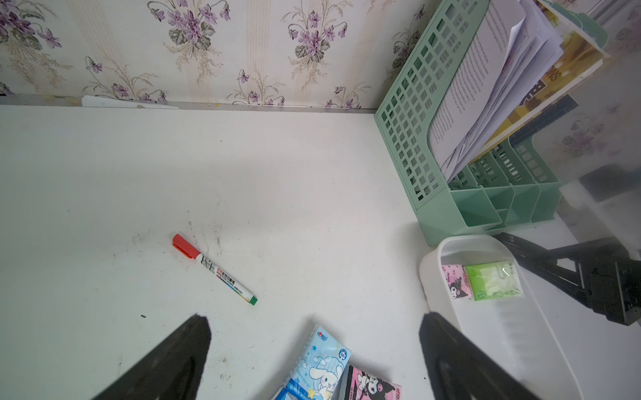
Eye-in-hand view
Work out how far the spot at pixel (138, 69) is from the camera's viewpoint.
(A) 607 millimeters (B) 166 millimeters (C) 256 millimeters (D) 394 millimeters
D
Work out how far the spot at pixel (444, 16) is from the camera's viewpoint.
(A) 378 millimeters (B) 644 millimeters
A
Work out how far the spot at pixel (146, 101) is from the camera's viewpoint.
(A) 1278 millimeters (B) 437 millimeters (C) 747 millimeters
B
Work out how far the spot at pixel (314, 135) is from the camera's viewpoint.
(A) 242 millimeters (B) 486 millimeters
B
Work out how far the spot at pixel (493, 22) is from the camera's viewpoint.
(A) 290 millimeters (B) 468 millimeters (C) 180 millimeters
A
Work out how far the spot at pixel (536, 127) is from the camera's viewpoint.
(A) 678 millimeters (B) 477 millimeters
B
